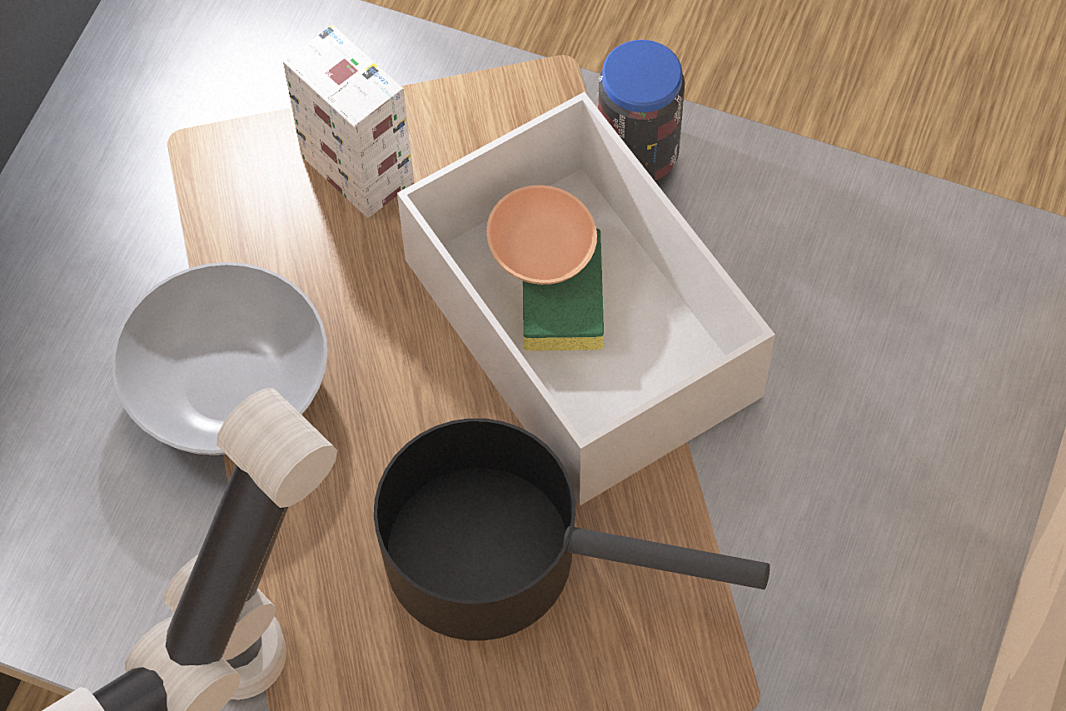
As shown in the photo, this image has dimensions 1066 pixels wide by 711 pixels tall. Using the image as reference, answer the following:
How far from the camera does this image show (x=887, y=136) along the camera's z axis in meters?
2.94

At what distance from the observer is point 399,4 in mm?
3054

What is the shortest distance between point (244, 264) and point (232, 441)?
39.4cm

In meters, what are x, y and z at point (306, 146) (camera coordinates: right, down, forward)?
(-0.216, -0.199, 2.077)

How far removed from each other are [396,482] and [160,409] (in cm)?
24.2

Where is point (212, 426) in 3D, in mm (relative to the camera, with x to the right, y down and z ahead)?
(-289, 64, 1971)

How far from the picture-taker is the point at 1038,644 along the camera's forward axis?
1517 millimetres

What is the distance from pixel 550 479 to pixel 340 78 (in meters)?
0.41

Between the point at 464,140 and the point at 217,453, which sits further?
the point at 464,140

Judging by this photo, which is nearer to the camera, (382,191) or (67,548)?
(67,548)

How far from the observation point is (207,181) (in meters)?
2.10

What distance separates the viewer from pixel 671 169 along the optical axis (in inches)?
82.35

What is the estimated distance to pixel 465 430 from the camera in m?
1.89

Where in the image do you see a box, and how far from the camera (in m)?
(350, 121), 1.939 m

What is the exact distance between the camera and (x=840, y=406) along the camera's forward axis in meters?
1.98

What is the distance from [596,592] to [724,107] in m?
1.22

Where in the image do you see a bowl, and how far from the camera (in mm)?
(215,350), 2008 mm

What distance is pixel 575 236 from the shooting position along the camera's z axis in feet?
6.61
